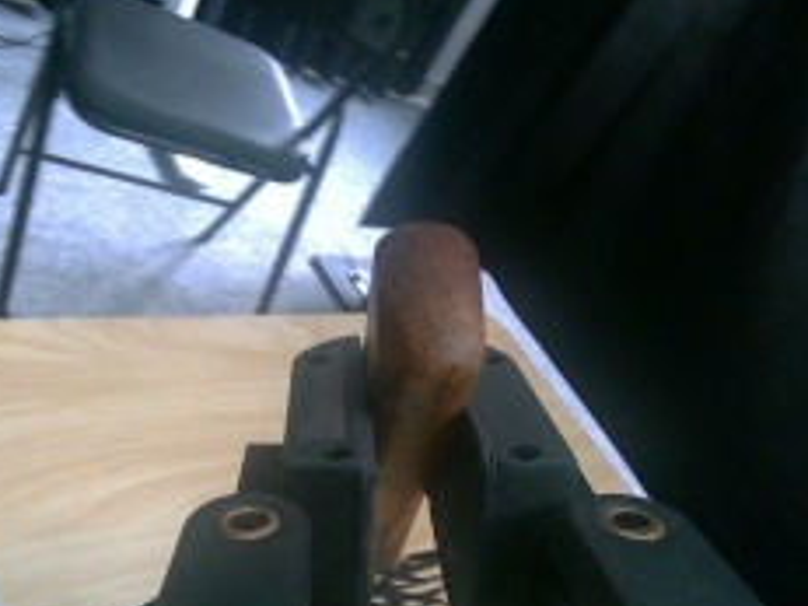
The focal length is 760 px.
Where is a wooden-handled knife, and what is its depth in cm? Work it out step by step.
Pixel: (424, 303)
Endpoints: (372, 395), (470, 395)
Size in the image = 470 − 372 = 98 px
Actual size ≈ 1.1 cm
Distance = focal length × actual size / size in the image = 760 × 1.1 / 98 = 8.5 cm
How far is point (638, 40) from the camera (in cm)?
142.9
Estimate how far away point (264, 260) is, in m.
1.682
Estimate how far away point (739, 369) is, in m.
1.312
